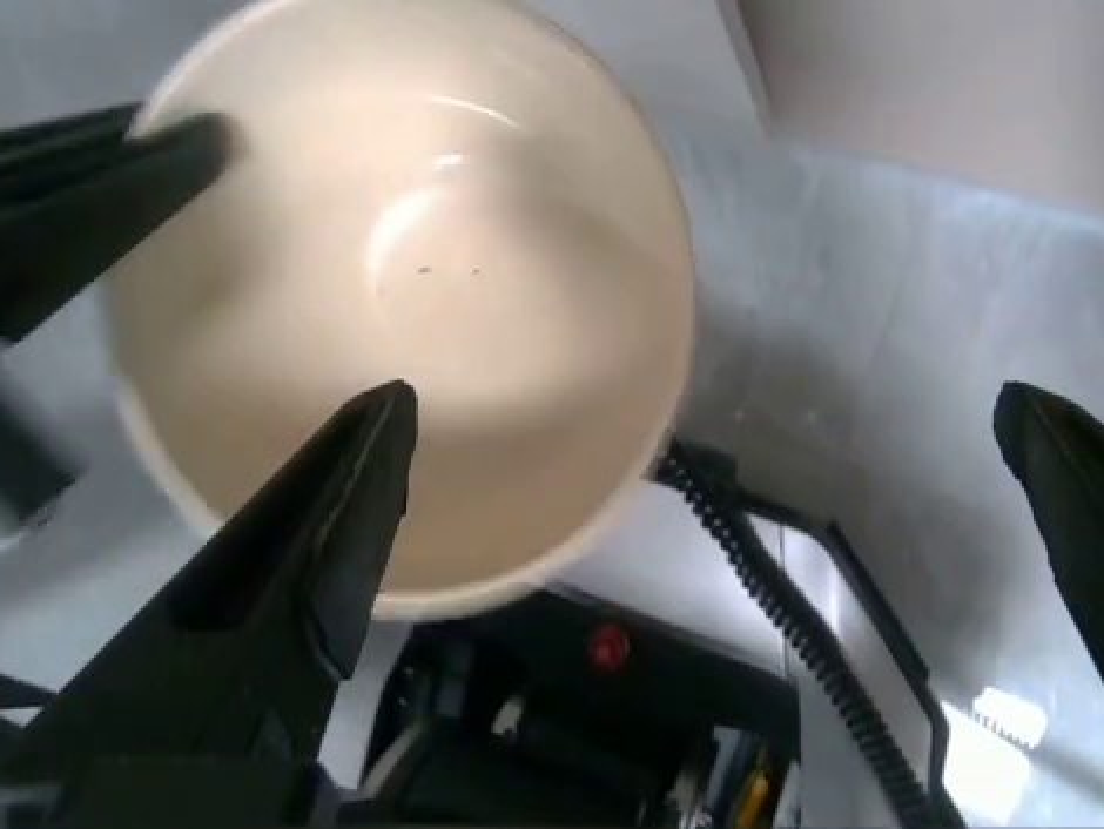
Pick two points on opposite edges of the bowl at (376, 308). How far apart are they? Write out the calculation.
Actual span ≈ 15.0 cm
Edges: (106, 308), (691, 308)
Span in the image = 691 − 106 = 585 px
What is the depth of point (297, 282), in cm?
22.9
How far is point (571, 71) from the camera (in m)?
0.185
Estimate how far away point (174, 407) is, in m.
0.207
